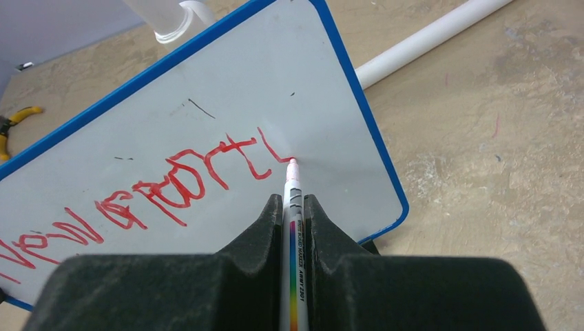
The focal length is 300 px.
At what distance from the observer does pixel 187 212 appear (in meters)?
0.209

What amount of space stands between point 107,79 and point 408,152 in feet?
1.797

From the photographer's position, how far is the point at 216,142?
7.19 inches

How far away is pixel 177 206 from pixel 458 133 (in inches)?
10.60

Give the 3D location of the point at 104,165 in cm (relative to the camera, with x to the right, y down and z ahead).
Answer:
(-11.6, -0.3, 17.7)

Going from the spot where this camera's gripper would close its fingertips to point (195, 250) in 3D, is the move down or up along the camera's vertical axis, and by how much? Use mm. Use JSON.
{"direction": "down", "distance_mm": 36}

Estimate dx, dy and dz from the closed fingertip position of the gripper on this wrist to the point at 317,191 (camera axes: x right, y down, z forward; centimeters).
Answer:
(1.7, -1.0, 7.2)

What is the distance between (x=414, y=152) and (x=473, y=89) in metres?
0.092

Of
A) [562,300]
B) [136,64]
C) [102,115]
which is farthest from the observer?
[136,64]

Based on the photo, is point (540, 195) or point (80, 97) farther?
point (80, 97)

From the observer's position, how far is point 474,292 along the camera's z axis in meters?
0.032

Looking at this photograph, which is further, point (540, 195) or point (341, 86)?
point (540, 195)

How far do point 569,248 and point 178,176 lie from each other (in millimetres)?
301

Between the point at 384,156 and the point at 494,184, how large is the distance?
0.434ft

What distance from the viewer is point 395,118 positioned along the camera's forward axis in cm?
32.9

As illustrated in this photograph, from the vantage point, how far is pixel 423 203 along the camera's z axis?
285 mm

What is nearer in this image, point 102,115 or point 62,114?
point 102,115

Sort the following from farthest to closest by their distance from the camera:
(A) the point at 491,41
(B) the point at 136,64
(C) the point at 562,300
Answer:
(B) the point at 136,64 > (A) the point at 491,41 > (C) the point at 562,300

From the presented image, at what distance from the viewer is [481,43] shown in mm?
327

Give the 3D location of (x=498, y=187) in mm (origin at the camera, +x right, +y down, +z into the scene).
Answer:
(182, 16, 268)

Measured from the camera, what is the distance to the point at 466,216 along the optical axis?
26.8 cm

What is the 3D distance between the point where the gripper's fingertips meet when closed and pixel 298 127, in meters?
0.066

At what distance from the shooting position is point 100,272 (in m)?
0.033

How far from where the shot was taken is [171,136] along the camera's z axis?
6.90 inches

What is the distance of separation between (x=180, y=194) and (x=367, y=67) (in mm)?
244

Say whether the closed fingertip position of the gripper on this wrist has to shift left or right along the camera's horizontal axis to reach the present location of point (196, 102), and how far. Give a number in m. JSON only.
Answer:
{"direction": "left", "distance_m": 0.055}

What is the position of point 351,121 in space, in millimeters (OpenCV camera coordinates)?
(34, -31, 192)
